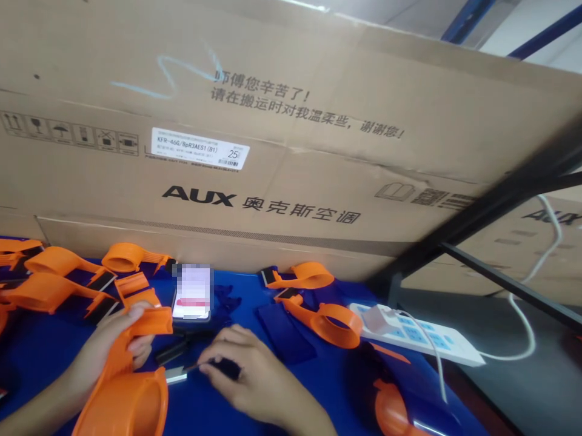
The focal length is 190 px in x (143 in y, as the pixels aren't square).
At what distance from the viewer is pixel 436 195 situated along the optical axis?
47.3 cm

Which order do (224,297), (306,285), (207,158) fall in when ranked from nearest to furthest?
(207,158) → (224,297) → (306,285)

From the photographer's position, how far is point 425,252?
1.872ft

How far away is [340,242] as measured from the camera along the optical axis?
0.513m

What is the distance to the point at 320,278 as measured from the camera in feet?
1.772

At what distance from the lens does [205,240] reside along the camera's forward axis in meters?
0.410

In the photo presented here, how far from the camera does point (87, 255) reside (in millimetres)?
387

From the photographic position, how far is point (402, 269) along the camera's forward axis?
2.008 feet

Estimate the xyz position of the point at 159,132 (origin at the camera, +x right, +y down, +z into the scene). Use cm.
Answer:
(-17.8, -16.1, 22.5)

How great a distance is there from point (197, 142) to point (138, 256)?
0.342m

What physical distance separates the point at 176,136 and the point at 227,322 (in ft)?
1.423

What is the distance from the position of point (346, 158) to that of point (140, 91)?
0.323 meters

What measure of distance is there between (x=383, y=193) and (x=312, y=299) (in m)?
0.348

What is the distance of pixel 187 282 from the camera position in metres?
0.421

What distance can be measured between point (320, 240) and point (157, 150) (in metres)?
0.414

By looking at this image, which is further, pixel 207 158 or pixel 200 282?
pixel 200 282

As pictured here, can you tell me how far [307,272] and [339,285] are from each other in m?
0.119

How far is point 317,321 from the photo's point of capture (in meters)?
0.432

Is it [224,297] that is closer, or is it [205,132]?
[205,132]

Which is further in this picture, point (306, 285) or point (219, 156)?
point (306, 285)

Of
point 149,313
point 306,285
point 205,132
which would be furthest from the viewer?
point 306,285

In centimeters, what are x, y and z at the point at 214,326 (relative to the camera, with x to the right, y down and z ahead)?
(-13.5, 26.4, 33.7)

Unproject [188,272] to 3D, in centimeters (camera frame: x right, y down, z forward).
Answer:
(-24.0, 17.7, 42.4)
